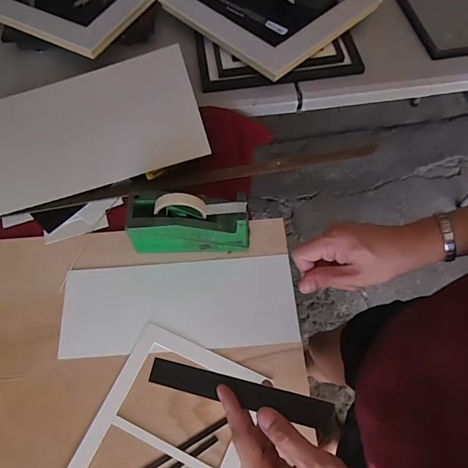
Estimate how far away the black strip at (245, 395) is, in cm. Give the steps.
Edge pixels: (152, 366), (337, 421)
True size ≈ 18.0 cm
Size in the image = √((337 − 152)² + (421 − 366)²) = 193 px
Focal length ≈ 400 px
Distance from the camera = focal length × true size / size in the image = 400 × 18.0 / 193 = 37.3 cm
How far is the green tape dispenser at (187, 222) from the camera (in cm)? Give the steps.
Edge pixels: (124, 223), (248, 223)
True size ≈ 21.1 cm
Size in the image = 248 − 124 = 124 px
Distance from the camera = focal length × true size / size in the image = 400 × 21.1 / 124 = 68.1 cm
